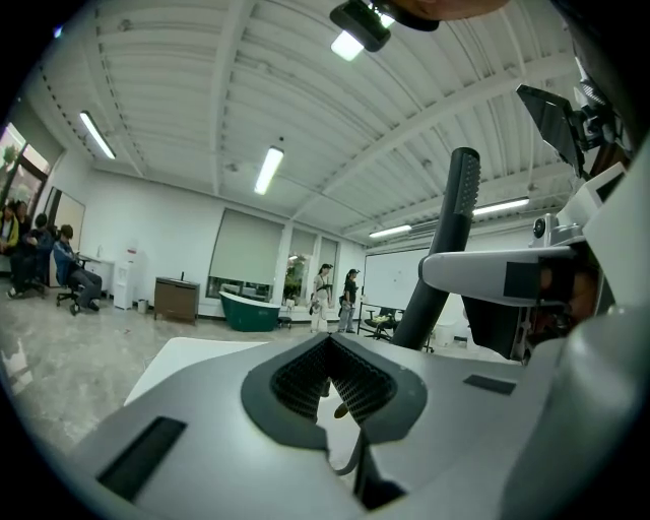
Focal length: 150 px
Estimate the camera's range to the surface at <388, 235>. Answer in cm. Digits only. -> 440.9
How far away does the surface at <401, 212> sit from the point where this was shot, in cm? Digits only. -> 303.6
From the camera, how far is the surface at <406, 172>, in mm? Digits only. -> 2023
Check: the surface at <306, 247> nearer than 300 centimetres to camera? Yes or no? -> no
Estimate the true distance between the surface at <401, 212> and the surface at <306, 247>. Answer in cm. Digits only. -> 257.5
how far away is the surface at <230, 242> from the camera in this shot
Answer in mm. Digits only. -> 3127
